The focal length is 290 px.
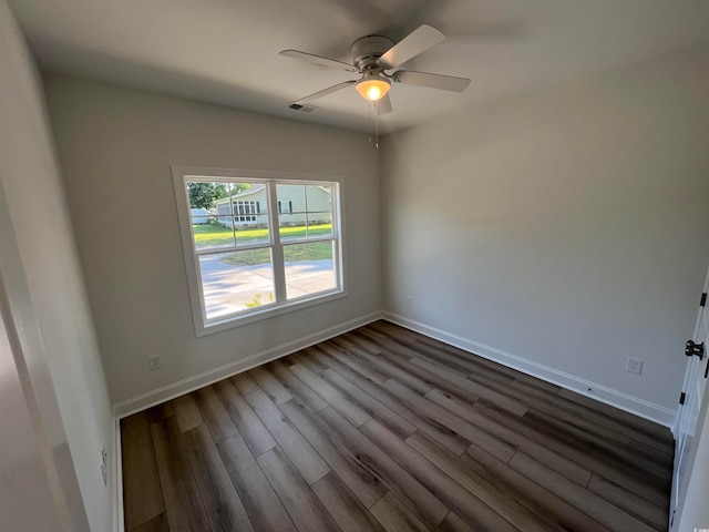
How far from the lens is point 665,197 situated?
194 cm

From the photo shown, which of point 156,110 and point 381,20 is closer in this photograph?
point 381,20

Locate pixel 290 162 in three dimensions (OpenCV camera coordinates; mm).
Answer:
(-654, -1064, 3012)

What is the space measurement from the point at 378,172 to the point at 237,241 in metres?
1.97

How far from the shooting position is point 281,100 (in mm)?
2473

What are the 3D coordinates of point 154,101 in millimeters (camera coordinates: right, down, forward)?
(-1521, -1251, 2230)

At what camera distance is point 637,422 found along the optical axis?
6.97ft

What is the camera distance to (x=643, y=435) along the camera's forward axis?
2.02 metres

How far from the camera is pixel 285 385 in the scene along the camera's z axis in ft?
8.78

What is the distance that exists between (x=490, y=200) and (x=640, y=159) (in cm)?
104

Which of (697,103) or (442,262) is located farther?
(442,262)

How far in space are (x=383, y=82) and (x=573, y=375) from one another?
8.93 ft

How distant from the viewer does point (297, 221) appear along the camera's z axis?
327cm

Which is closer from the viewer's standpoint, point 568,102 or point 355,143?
point 568,102

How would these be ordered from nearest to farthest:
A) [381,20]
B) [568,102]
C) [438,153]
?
1. [381,20]
2. [568,102]
3. [438,153]

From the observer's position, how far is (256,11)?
4.58ft

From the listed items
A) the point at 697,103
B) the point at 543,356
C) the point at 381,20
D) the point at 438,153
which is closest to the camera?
the point at 381,20

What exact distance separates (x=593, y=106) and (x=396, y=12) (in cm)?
169

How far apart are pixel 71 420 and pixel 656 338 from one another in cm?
327

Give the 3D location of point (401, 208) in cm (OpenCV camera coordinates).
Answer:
(58, -71, 363)

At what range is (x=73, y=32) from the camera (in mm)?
1490

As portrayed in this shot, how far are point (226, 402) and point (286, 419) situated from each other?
0.59m

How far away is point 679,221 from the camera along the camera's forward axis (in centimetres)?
191
